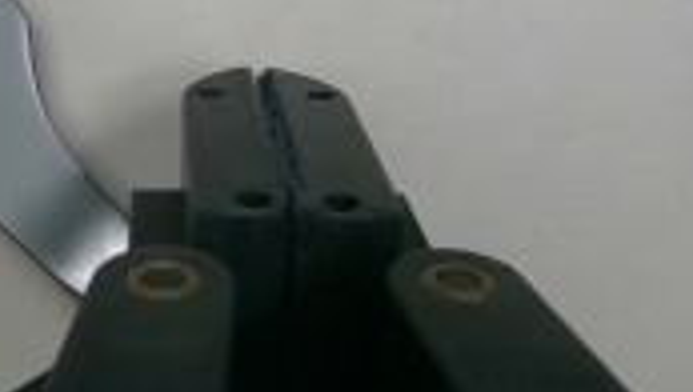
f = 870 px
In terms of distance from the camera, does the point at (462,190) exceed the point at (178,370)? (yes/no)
yes
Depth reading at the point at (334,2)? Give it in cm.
11.7 cm
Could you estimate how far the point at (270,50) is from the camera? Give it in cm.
11.3 cm
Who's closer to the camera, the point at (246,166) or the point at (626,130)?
the point at (246,166)
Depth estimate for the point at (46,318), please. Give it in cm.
10.3 cm
